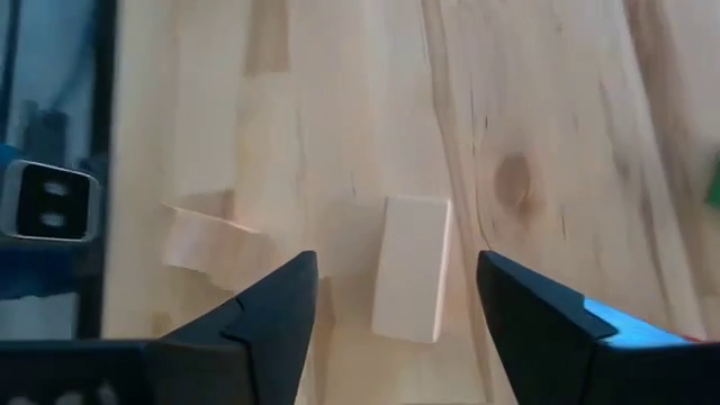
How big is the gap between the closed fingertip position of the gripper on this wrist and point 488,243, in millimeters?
85

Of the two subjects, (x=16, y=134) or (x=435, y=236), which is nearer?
(x=435, y=236)

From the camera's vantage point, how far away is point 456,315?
177 mm

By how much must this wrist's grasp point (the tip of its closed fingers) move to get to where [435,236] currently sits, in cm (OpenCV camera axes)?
(2.1, -0.3, 5.5)

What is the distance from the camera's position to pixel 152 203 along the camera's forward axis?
231mm

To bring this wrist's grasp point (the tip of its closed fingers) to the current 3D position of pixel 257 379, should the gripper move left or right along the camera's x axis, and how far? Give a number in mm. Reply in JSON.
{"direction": "left", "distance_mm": 30}

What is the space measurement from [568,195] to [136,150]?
0.857 feet

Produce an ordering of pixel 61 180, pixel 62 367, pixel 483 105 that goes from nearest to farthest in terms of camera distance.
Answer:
1. pixel 62 367
2. pixel 483 105
3. pixel 61 180

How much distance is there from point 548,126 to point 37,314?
0.327 meters

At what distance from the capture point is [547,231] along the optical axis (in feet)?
0.568

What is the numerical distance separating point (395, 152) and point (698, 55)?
0.490 feet

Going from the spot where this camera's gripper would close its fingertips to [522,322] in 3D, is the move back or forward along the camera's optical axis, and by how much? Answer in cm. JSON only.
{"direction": "back", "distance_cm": 2.9}

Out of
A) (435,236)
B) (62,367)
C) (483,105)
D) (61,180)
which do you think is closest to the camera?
(62,367)

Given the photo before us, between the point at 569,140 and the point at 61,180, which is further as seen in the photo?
the point at 61,180

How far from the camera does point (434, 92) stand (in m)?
0.198

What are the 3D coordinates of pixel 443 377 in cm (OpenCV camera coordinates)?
(3.7, 8.3, 17.4)

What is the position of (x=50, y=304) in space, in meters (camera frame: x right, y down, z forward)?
(-0.204, 0.065, 0.232)

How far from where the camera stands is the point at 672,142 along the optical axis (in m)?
0.167

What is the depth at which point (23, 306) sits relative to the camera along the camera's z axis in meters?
0.236

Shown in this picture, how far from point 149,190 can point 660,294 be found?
0.284 metres

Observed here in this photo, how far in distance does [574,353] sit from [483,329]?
11.6 centimetres

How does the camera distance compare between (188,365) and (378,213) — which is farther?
(378,213)

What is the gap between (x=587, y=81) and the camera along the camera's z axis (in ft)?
0.591

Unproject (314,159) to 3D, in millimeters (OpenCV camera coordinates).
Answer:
(-30, -25, 209)

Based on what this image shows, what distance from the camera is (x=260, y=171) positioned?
0.215 meters

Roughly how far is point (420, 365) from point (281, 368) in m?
0.119

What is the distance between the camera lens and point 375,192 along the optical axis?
0.197 metres
